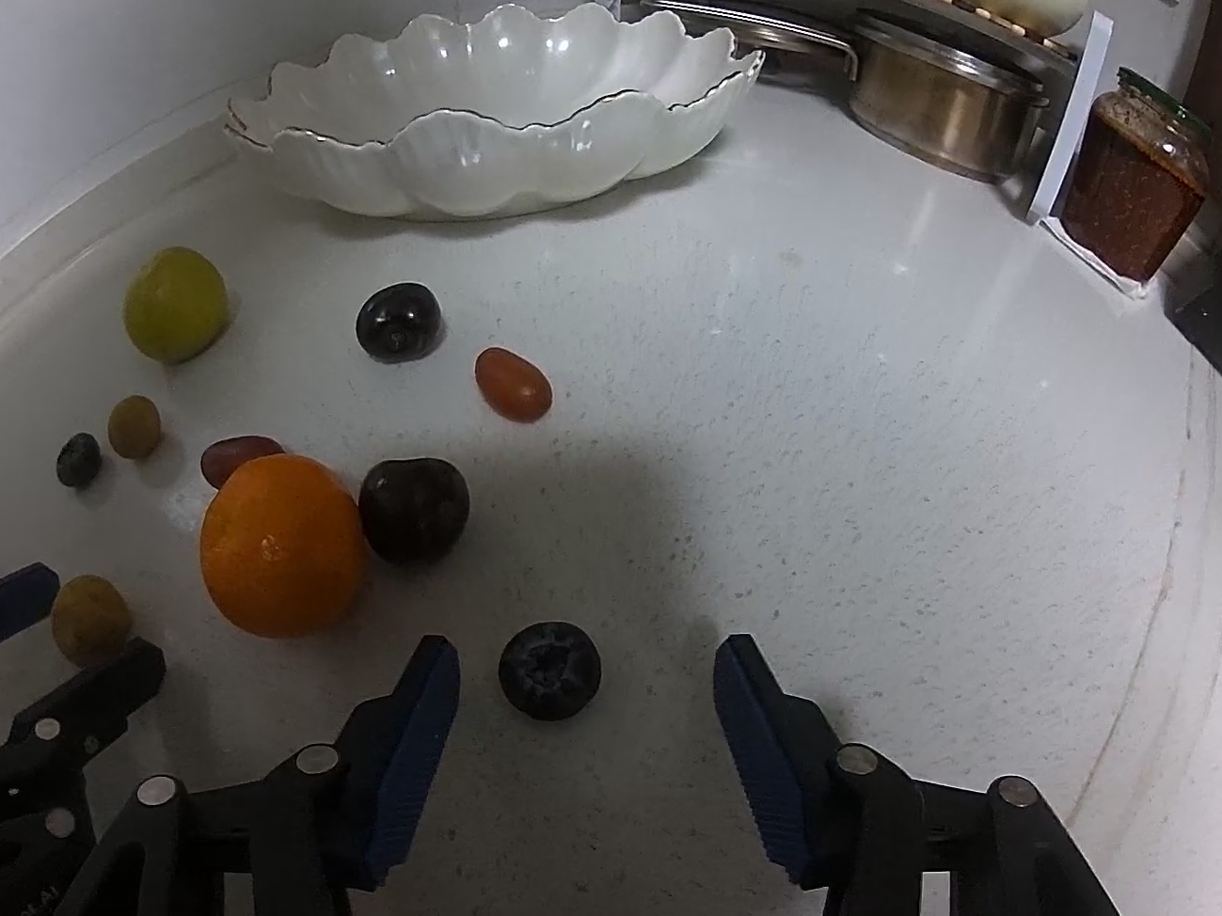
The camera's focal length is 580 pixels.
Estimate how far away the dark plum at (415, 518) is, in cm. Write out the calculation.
Real size ≈ 2.6 cm
Opposite edges: (411, 459), (419, 565)
Size in pixels = √((419 - 411)² + (565 - 459)²) = 106 px
Depth = focal length × real size / size in pixels = 580 × 2.6 / 106 = 14.2 cm
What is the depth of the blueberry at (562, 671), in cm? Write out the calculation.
Real size ≈ 2.3 cm
Opposite edges: (498, 671), (601, 671)
Size in pixels = 601 - 498 = 103 px
Depth = focal length × real size / size in pixels = 580 × 2.3 / 103 = 13.0 cm
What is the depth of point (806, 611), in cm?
13.8
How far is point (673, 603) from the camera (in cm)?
14.1
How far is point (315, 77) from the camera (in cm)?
26.8
